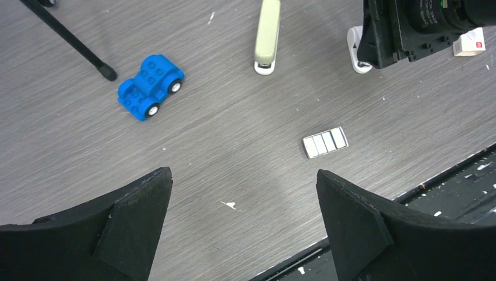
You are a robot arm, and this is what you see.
Q1. What is the longest dimension of the blue car, in centimeters?
A1. 9

Q2. How far back from the lens is the blue car, in centimeters?
A2. 35

